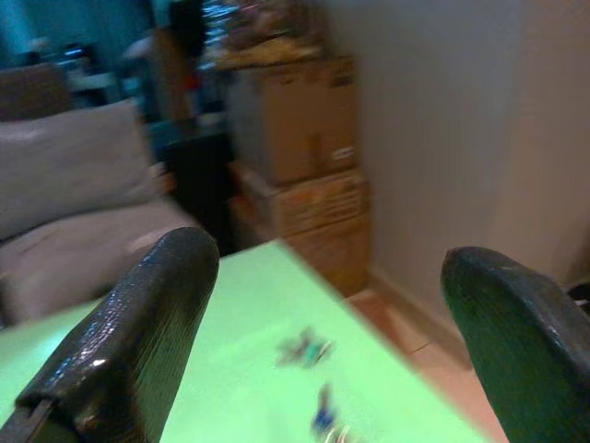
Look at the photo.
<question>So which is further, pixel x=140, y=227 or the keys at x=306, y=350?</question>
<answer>Pixel x=140, y=227 is the farther one.</answer>
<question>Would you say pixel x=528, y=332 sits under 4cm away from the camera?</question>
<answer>No</answer>
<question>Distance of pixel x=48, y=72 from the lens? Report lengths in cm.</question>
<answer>Estimated at 89.6cm.</answer>
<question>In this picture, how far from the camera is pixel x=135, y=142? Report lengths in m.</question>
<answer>0.883m from the camera.</answer>
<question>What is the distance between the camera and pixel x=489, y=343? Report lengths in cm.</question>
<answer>About 8.1cm from the camera.</answer>
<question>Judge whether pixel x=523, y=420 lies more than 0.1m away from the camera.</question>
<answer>No</answer>
